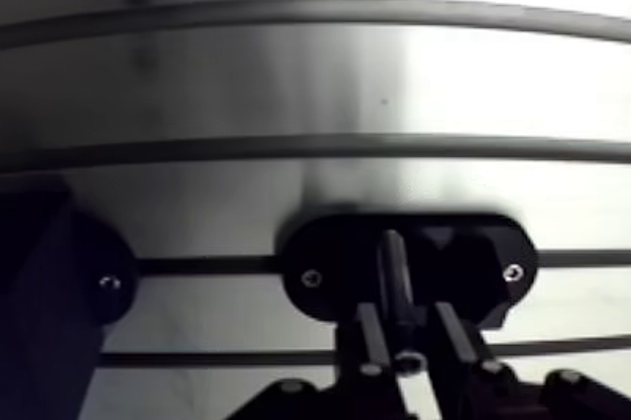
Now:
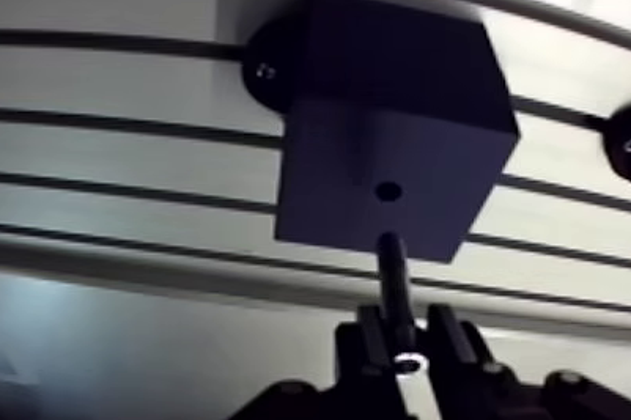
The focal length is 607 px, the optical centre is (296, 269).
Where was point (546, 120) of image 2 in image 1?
[205, 277]
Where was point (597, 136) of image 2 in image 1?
[278, 279]
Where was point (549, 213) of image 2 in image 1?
hidden
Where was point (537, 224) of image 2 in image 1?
hidden
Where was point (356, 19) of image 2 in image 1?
out of view
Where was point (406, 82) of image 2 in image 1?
out of view
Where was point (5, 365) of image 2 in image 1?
out of view
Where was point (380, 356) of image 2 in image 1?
on the gripper
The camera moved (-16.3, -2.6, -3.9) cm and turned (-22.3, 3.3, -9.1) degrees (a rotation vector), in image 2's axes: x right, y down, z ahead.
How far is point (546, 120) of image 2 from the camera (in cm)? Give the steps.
Match in image 1: (205, 277)
Lens distortion: too large to triangulate
Depth by eye ≈ 26.5 cm
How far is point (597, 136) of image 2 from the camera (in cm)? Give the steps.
Match in image 1: (278, 279)
Lens distortion: too large to triangulate
Depth by eye ≈ 26.8 cm
